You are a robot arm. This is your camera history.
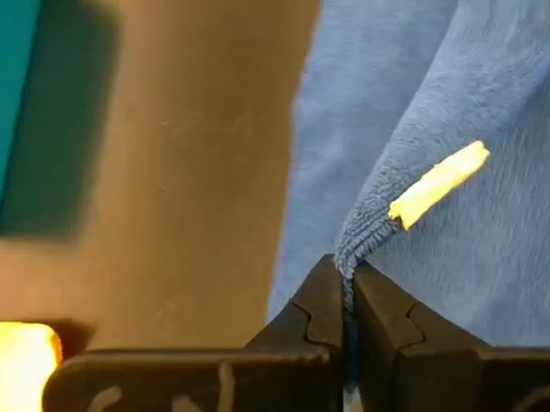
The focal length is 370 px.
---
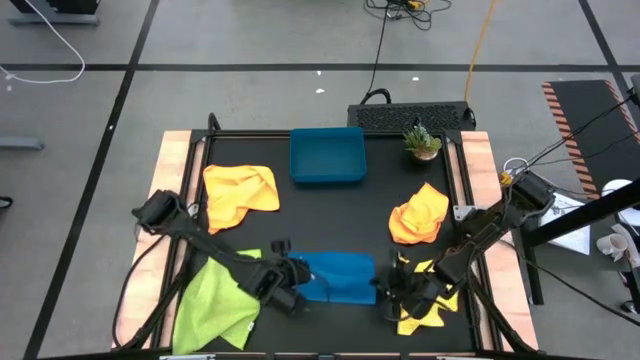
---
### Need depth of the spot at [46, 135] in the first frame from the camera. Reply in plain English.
Depth: 30.2 cm.

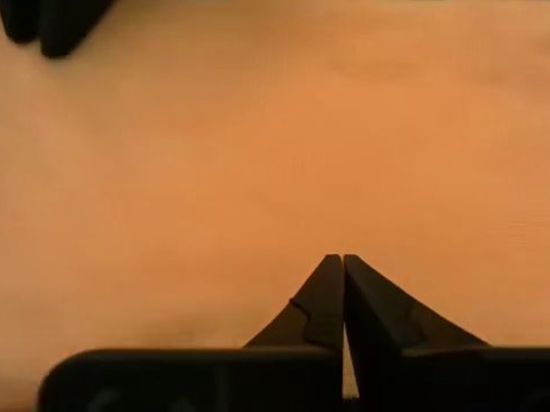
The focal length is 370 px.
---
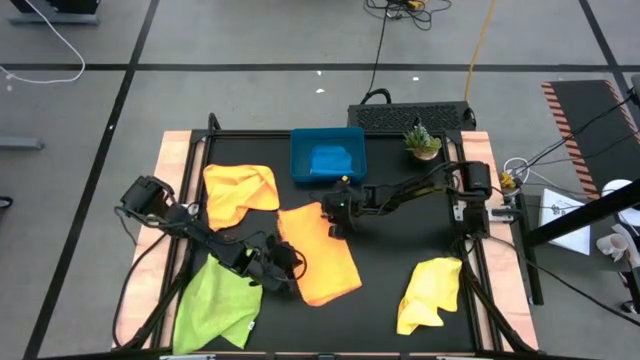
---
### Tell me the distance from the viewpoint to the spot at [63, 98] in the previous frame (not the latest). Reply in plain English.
Looks like 17.4 cm.

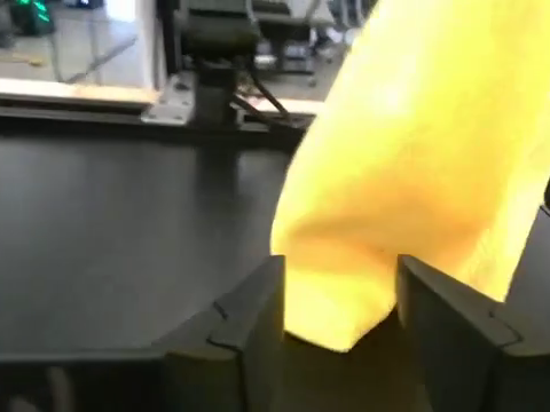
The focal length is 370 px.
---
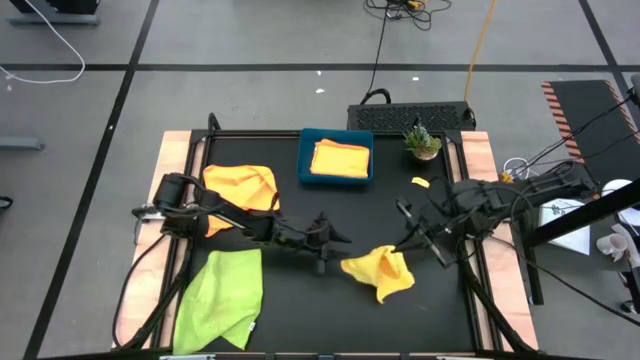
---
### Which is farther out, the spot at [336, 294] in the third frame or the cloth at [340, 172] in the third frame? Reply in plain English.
The cloth at [340, 172] in the third frame sits farther back.

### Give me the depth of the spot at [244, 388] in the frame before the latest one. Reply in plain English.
Approximately 6.4 cm.

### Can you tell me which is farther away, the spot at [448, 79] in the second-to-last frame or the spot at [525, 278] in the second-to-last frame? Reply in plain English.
The spot at [525, 278] in the second-to-last frame lies farther out.

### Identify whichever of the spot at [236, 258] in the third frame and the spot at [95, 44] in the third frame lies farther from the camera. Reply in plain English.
The spot at [95, 44] in the third frame, by depth.

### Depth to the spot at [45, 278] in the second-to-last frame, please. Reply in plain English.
The depth is 26.8 cm.

